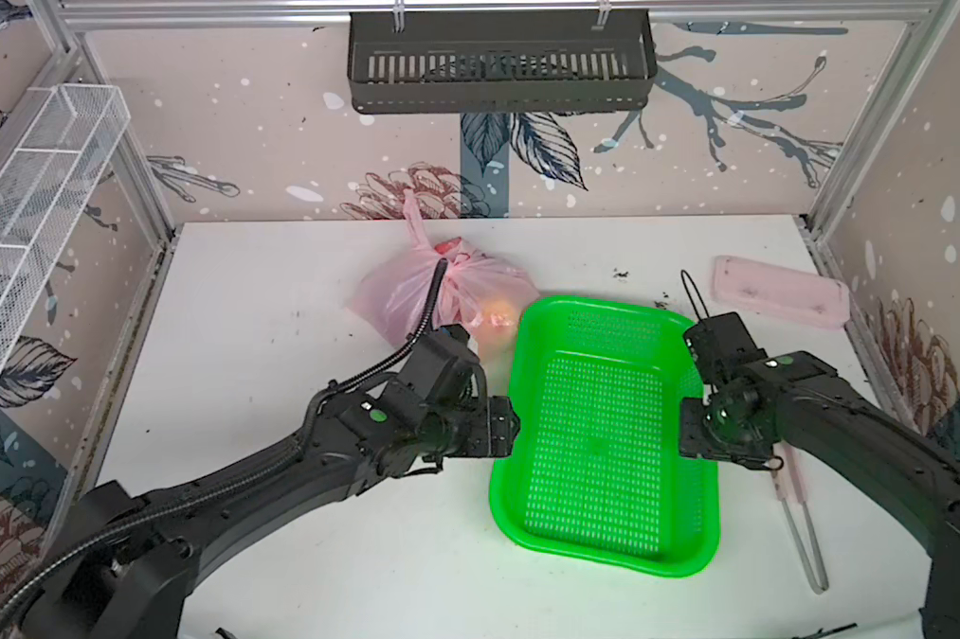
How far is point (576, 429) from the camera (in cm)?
97.6
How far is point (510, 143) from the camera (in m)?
1.180
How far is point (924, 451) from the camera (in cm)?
51.6
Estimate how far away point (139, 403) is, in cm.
102.2
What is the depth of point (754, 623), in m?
0.812
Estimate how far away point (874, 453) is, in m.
0.530
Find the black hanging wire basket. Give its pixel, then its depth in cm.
(399, 62), 97.4 cm
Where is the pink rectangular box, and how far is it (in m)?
(796, 293), 1.106 m
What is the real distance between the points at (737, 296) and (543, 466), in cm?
45.2
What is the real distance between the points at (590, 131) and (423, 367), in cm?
66.6
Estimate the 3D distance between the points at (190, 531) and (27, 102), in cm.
71.0
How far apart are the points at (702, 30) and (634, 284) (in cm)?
41.5
